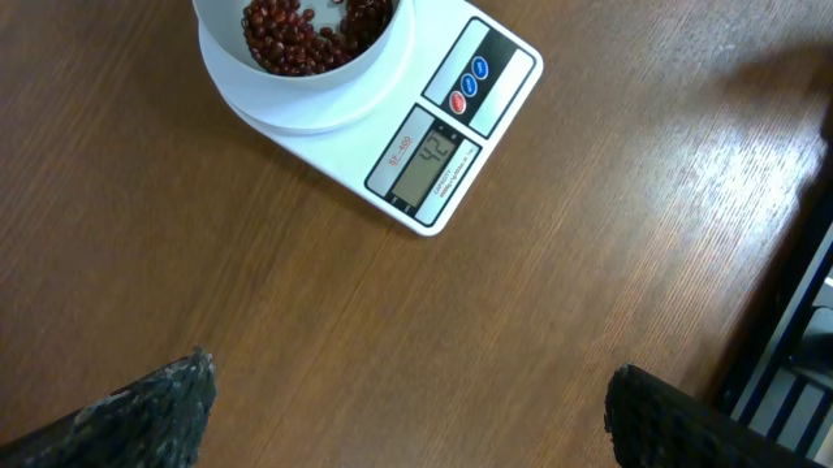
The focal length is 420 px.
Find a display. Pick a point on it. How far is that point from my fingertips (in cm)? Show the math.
Where the fingertips would meet: pixel (412, 384), depth ~ 9.5 cm
Display: pixel (435, 151), depth ~ 29.1 cm
Ahead = object depth - fingertip depth = 29.1 - 9.5 = 19.6 cm
Right of the fingertips ~ 1.3 cm
Down from the fingertips ~ -9.1 cm
Distance = sqrt(ahead**2 + right**2 + down**2) = sqrt(19.6**2 + 1.3**2 + (-9.1)**2) = 21.6 cm
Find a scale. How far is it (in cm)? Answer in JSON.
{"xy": [397, 131], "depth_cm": 28.8}
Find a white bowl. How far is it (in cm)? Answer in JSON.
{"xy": [328, 18], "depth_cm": 27.2}
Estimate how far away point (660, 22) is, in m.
0.310
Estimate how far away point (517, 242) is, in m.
0.305
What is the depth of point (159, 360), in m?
0.306
